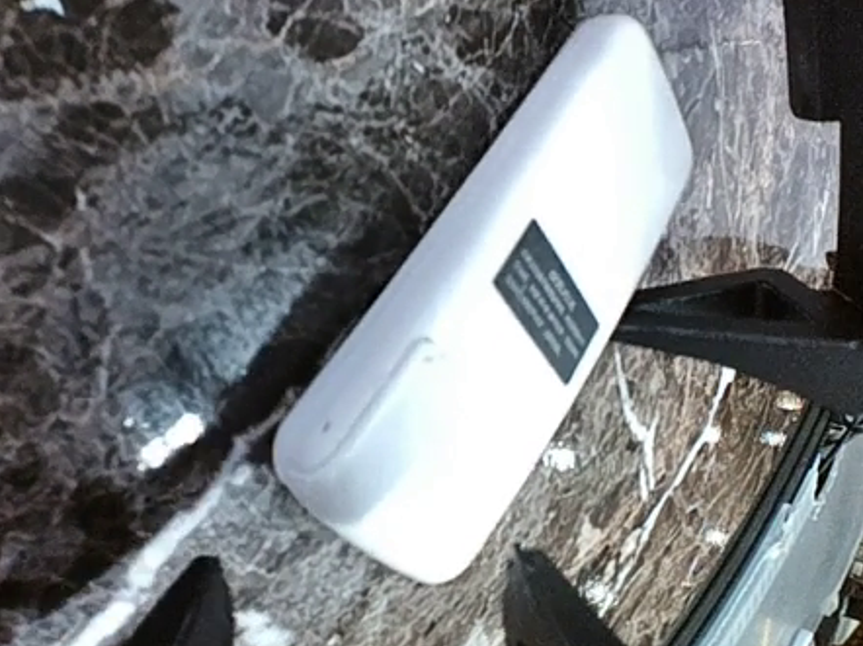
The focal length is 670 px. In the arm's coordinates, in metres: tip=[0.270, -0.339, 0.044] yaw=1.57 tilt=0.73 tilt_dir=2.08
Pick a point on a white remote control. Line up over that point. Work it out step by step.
White remote control: at (430, 416)
Where the gripper would land: (266, 508)
Offset right in the picture ≈ 0.023 m
Offset up in the picture ≈ 0.019 m
Picture right, in the arm's axes = (cos(yaw), sin(yaw)) = (cos(1.57), sin(1.57)) = (0.001, 1.000)
Picture up, in the arm's axes = (-sin(yaw), cos(yaw)) = (-1.000, 0.001)
Move = offset right × picture right + offset up × picture up = 0.023 × (0.001, 1.000) + 0.019 × (-1.000, 0.001) = (-0.019, 0.023) m
Goal = tip + move = (0.270, -0.339) + (-0.019, 0.023) = (0.251, -0.316) m
Distance to move = √((-0.019)² + 0.023²) = 0.030 m
Lined up before moving (within 0.02 m)? 0.030 ≥ 0.02, so no
